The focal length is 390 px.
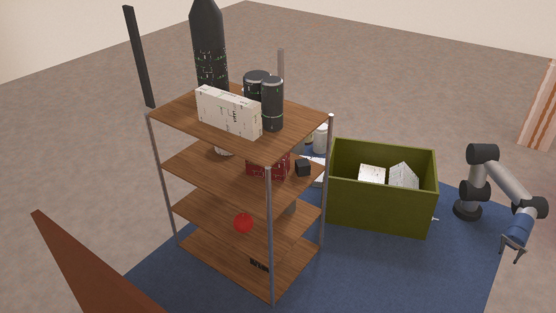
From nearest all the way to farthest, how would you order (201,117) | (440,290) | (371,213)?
(201,117) → (440,290) → (371,213)

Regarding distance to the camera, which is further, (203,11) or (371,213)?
(371,213)

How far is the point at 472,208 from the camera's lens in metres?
1.440

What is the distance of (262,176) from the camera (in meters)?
1.106

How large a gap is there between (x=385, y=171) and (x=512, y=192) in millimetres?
442

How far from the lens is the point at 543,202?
1.306 metres

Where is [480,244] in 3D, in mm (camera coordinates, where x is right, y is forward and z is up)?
(714, 1367, -310)

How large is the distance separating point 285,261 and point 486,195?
2.475 ft

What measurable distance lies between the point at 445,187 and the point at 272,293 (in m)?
0.904

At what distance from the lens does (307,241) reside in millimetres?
1378

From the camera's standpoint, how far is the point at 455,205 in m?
1.478

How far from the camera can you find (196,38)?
100.6cm

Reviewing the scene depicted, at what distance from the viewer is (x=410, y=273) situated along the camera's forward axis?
1.272 m

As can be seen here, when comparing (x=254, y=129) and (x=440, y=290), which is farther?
(x=440, y=290)

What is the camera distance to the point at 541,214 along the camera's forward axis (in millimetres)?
1305

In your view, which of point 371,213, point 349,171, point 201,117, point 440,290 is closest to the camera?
point 201,117

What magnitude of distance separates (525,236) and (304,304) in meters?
0.725

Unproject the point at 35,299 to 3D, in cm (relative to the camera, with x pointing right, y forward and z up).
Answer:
(-136.2, 218.0, -80.4)

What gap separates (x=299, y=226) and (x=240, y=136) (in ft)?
1.278

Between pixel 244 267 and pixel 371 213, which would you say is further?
pixel 371 213

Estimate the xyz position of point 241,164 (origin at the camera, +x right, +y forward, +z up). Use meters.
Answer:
(-0.111, 1.163, -0.025)

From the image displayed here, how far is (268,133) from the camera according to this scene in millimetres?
975

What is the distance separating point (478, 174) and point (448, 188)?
244 mm
